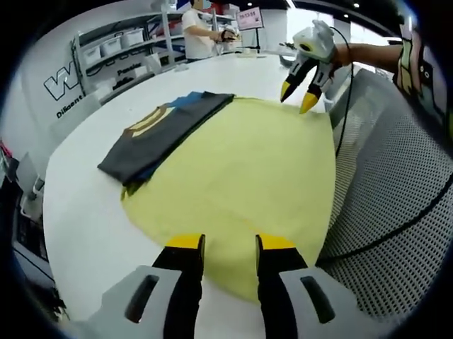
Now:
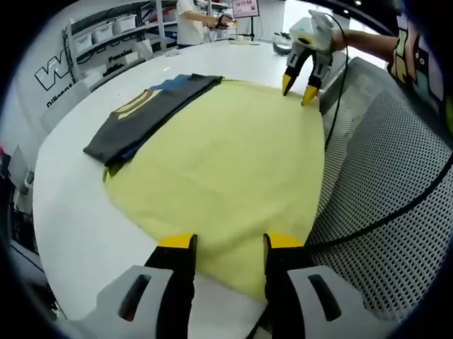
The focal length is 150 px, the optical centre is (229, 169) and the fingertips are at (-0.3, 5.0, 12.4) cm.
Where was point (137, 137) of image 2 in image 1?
[154, 157]
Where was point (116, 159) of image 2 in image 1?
[134, 179]
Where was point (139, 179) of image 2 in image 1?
[159, 200]
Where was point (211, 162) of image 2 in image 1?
[229, 184]
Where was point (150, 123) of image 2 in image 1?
[166, 144]
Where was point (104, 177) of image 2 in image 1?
[122, 196]
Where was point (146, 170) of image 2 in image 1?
[165, 191]
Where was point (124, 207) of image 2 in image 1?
[143, 227]
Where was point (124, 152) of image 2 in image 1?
[141, 173]
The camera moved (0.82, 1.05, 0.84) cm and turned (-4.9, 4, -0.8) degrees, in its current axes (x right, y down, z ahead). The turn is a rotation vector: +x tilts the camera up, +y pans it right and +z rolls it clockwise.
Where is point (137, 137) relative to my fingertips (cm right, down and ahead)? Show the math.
In image 1: (154, 157)
Lens distortion: too large to triangulate
Depth: about 19.4 cm
Right of the camera: about -14.0 cm
Down from the camera: about -4.8 cm
From the fingertips = (right, down, depth) - fingertips = (-14.0, -4.8, 19.4) - (-0.3, 5.0, 12.4) = (-13.7, -9.8, 7.0) cm
Between the fingers? no
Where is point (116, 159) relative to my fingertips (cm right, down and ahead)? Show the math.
In image 1: (134, 179)
Lens distortion: too large to triangulate
Depth: about 16.4 cm
Right of the camera: about -15.6 cm
Down from the camera: about -1.3 cm
From the fingertips = (right, down, depth) - fingertips = (-15.6, -1.3, 16.4) - (-0.3, 5.0, 12.4) = (-15.3, -6.3, 4.0) cm
Between the fingers? no
